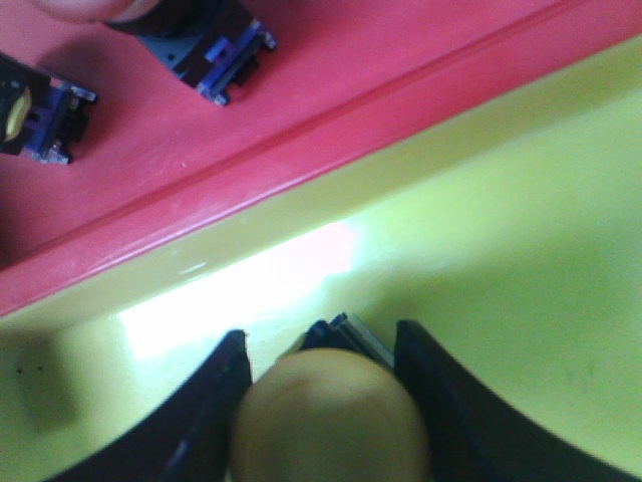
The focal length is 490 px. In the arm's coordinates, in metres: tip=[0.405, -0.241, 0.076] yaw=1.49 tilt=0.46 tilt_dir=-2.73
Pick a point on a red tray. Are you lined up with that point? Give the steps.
Red tray: at (362, 74)
Spot straight below the gripper: (326, 363)
Gap right in the image ≈ 0.003 m
Gap up in the image ≈ 0.087 m
Image right, in the arm's axes = (cos(yaw), sin(yaw)) = (cos(1.49), sin(1.49)) = (0.081, 0.997)
Image up, in the arm's axes = (-sin(yaw), cos(yaw)) = (-0.997, 0.081)
Move = gap right × image right + gap up × image up = 0.003 × (0.081, 0.997) + 0.087 × (-0.997, 0.081) = (-0.086, 0.010) m
Goal = tip + move = (0.405, -0.241) + (-0.086, 0.010) = (0.319, -0.231) m
Length of the move = √((-0.086)² + 0.010²) = 0.087 m
Lined up (within 0.02 m)? 0.087 ≥ 0.02, so no
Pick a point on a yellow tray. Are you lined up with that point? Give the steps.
Yellow tray: at (492, 228)
Spot straight below the gripper: (326, 363)
Gap right in the image ≈ 0.045 m
Gap up in the image ≈ 0.033 m
Image right, in the arm's axes = (cos(yaw), sin(yaw)) = (cos(1.49), sin(1.49)) = (0.081, 0.997)
Image up, in the arm's axes = (-sin(yaw), cos(yaw)) = (-0.997, 0.081)
Move = gap right × image right + gap up × image up = 0.045 × (0.081, 0.997) + 0.033 × (-0.997, 0.081) = (-0.029, 0.048) m
Goal = tip + move = (0.405, -0.241) + (-0.029, 0.048) = (0.376, -0.193) m
Length of the move = √((-0.029)² + 0.048²) = 0.056 m
Lined up (within 0.02 m)? 0.056 ≥ 0.02, so no
